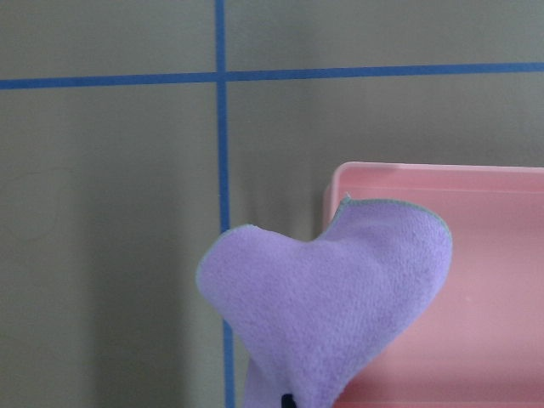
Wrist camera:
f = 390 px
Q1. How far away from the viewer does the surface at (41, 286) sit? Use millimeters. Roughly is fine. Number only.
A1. 398

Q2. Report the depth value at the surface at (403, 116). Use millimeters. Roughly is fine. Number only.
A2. 415

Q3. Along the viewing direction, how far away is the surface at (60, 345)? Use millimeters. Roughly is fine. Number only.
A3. 397

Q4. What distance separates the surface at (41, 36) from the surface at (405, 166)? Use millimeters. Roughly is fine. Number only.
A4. 389

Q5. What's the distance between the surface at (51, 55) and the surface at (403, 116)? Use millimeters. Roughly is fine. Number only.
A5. 373

